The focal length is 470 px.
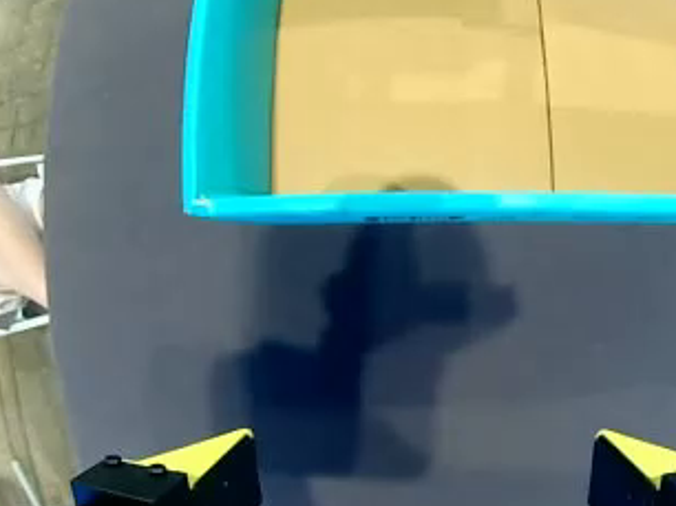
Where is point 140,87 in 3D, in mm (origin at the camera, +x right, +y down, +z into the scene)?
(-178, -142, 367)

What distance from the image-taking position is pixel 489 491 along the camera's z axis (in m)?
0.342

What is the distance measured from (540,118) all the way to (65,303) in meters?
0.441

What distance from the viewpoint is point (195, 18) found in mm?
211

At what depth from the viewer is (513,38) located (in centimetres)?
32.0

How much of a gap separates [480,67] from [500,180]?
0.090 metres

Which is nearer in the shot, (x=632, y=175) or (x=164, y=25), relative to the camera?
(x=632, y=175)

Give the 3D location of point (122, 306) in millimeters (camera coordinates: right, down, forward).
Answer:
(-189, 44, 375)

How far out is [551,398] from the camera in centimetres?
33.3

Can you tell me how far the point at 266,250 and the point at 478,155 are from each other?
0.174 meters

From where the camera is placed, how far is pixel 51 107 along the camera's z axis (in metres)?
0.382

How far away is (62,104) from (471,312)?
417 millimetres

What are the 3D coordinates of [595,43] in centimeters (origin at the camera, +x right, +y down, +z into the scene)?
(20.2, -17.5, 31.1)

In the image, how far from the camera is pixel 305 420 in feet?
1.175

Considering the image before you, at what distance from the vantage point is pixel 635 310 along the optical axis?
32.1 centimetres

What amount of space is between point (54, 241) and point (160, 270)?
127mm

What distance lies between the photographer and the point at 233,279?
360mm

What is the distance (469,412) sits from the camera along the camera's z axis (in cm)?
34.2

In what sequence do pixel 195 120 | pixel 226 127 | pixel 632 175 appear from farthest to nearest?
pixel 632 175
pixel 226 127
pixel 195 120

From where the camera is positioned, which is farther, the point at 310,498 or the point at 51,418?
the point at 51,418

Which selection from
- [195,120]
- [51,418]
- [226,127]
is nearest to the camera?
[195,120]

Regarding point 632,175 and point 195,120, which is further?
point 632,175

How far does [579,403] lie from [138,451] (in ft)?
1.296
